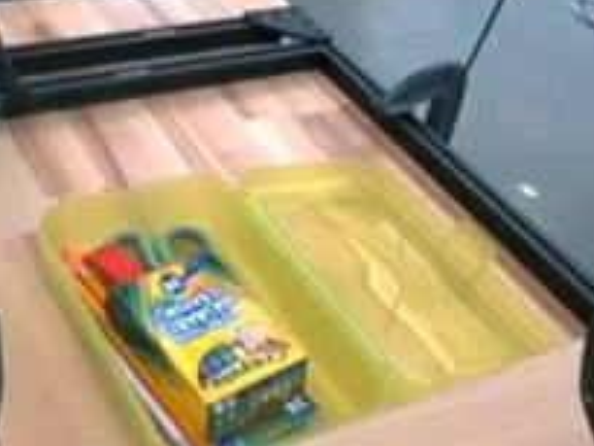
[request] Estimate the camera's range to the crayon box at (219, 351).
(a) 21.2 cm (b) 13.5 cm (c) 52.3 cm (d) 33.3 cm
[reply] c
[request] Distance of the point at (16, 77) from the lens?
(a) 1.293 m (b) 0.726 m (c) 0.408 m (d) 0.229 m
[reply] b
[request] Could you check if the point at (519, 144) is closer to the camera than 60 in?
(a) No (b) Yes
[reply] a
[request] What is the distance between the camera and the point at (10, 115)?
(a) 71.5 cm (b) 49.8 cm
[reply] a
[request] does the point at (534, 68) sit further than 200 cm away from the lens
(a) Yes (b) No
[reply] a
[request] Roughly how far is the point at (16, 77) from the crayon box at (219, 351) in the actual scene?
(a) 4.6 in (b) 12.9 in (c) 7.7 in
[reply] b
